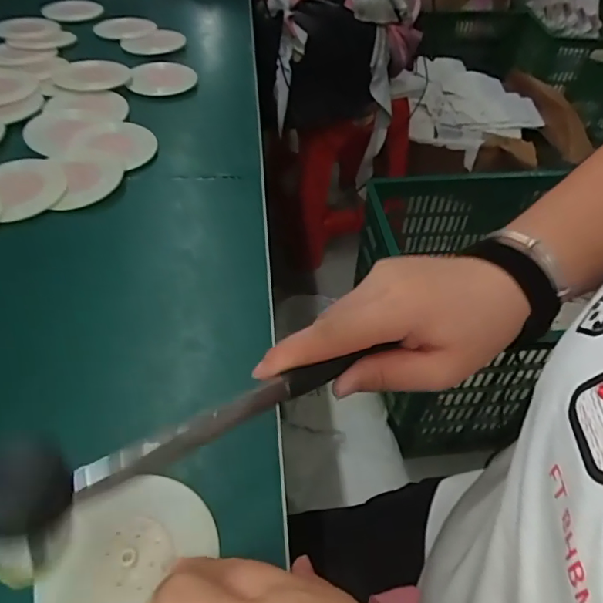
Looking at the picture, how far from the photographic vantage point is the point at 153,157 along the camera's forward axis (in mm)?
496

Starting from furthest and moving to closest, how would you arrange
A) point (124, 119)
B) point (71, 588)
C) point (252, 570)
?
point (124, 119), point (71, 588), point (252, 570)

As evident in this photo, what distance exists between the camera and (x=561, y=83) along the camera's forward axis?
1742mm

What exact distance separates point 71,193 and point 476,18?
186.0 cm

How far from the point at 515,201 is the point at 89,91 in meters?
0.937

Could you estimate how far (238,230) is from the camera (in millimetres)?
448

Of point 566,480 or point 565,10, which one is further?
point 565,10

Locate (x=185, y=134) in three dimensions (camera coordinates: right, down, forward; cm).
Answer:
(-12.8, -18.5, 54.8)

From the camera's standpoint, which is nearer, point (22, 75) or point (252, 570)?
point (252, 570)

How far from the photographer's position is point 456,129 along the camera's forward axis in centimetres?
158.3

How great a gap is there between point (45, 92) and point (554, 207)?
54.4 centimetres

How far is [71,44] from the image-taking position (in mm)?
673

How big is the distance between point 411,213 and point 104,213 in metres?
0.810

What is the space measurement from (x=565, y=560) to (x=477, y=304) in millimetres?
133

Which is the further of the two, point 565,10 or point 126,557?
point 565,10

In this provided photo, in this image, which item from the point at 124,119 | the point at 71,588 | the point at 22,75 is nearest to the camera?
the point at 71,588

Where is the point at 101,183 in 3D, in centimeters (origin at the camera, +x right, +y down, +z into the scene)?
(-18.7, -11.0, 46.3)

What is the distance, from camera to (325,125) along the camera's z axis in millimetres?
1209

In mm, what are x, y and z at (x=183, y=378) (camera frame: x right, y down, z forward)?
(-79, 51, 331)

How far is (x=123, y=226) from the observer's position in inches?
17.04

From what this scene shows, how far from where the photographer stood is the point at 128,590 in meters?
0.241

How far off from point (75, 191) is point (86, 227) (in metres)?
0.053

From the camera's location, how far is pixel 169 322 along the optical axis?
0.363 meters
